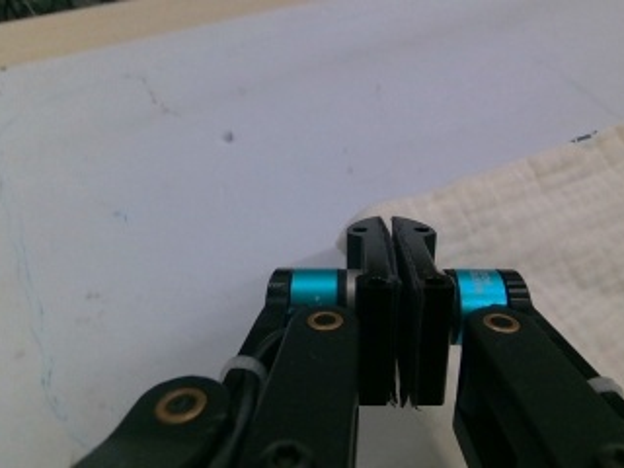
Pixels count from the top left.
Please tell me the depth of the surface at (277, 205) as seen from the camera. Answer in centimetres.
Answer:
17.9
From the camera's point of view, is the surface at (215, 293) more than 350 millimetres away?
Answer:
no
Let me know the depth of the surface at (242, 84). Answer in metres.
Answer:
0.221
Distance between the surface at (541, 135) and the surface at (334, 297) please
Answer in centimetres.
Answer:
17.9
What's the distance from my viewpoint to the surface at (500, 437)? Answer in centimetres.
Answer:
6.4
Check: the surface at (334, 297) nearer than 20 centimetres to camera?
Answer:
yes
